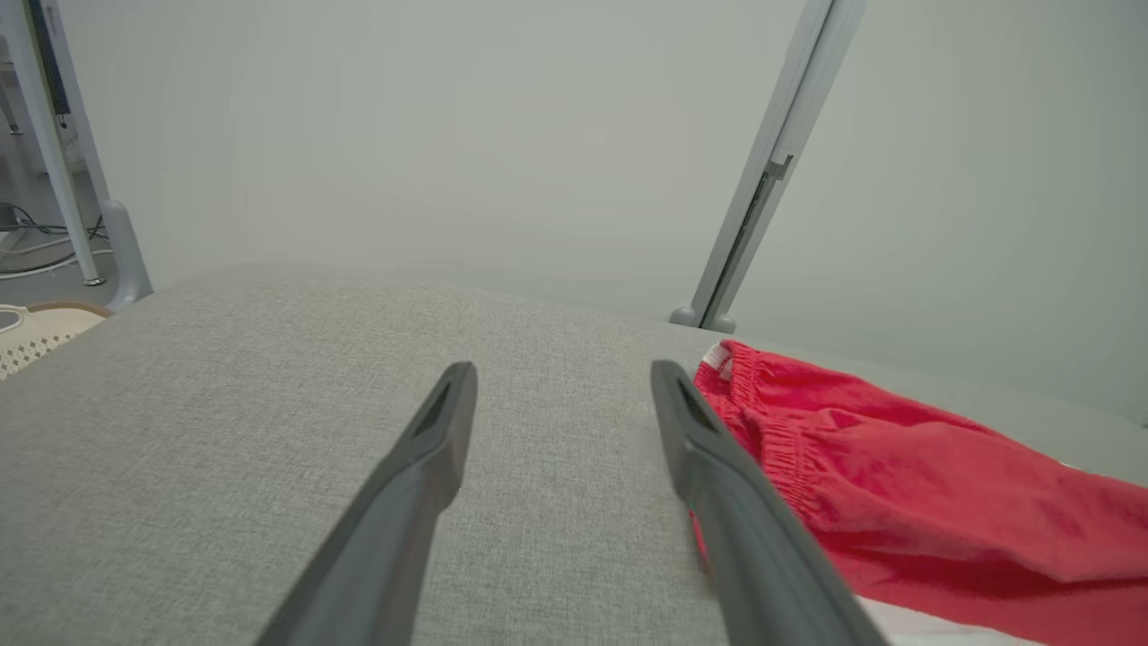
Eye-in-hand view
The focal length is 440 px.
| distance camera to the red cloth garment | 209 mm |
